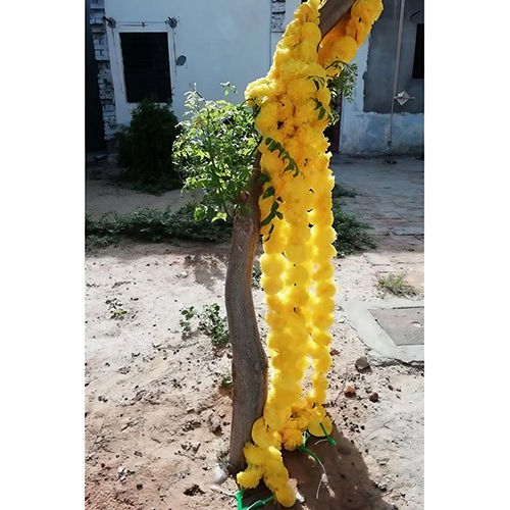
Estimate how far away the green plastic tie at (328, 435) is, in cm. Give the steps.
Endpoints: (319, 424), (335, 445)
Physical size ≈ 15.1 cm
Size in the image = √((335 − 319)² + (445 − 424)²) = 26 px
Focal length ≈ 430 px
Distance from the camera = focal length × physical size / size in the image = 430 × 15.1 / 26 = 249.7 cm
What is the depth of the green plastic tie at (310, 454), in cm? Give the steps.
Endpoints: (299, 447), (320, 461)
Physical size ≈ 13.7 cm
Size in the image = √((320 − 299)² + (461 − 447)²) = 25 px
Distance from the camera = focal length × physical size / size in the image = 430 × 13.7 / 25 = 235.6 cm
